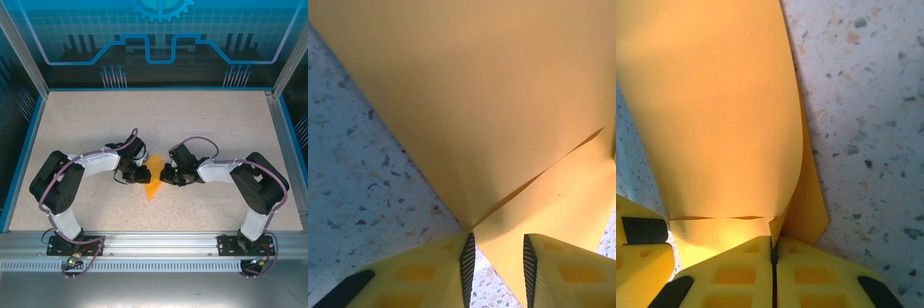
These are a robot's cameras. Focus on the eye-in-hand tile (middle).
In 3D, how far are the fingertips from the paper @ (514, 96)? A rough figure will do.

Approx. 0.05 metres

